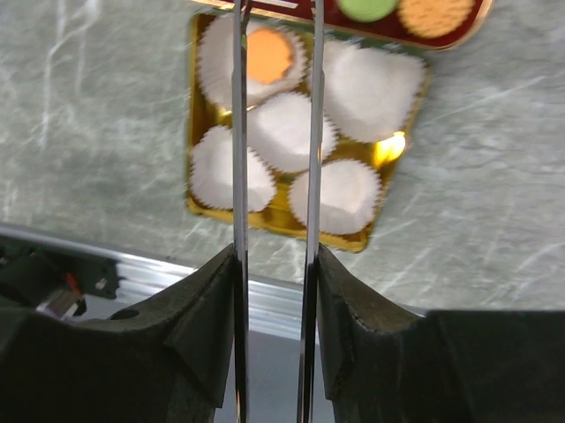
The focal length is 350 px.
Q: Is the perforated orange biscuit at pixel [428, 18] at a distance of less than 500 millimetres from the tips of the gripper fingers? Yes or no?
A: Yes.
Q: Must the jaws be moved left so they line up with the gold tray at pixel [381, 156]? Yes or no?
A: No.
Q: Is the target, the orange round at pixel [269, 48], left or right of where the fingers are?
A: left
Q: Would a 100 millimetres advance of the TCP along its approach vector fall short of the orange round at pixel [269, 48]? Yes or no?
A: Yes.
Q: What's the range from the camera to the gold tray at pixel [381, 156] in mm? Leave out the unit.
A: 292
